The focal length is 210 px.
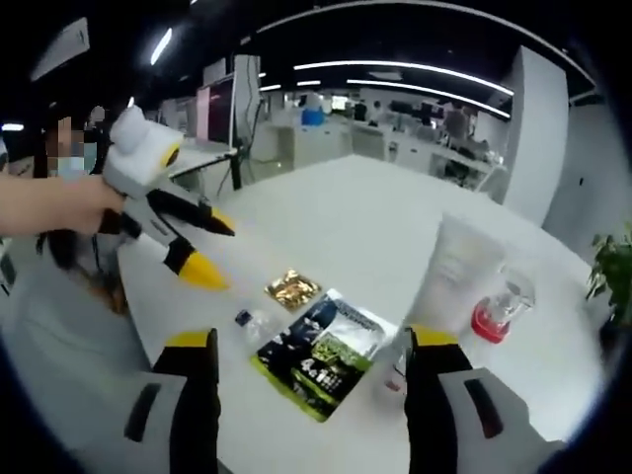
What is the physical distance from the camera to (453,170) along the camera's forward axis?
252.6 cm

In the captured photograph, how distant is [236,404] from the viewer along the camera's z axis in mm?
165

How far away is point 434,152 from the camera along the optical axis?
1843mm

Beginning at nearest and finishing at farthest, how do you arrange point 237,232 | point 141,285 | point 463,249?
1. point 463,249
2. point 141,285
3. point 237,232

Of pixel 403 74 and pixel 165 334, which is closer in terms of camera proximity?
pixel 165 334

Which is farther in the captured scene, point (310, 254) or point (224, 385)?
point (310, 254)

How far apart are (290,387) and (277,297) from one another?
0.139 m

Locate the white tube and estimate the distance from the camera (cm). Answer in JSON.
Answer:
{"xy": [452, 272], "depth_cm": 12.8}

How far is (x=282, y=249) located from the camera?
1.313ft

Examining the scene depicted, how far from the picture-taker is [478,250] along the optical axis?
111 mm

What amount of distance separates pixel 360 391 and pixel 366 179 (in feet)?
2.400

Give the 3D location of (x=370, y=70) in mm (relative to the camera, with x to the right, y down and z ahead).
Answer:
(1285, -3691, 3360)

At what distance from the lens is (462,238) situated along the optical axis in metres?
0.118

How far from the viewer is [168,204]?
7.80 inches

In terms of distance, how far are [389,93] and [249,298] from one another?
189.53 inches

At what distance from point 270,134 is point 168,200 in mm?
3506

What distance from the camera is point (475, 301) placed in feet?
0.399

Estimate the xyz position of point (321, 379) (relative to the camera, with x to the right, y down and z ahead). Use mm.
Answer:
(10, 158, 197)
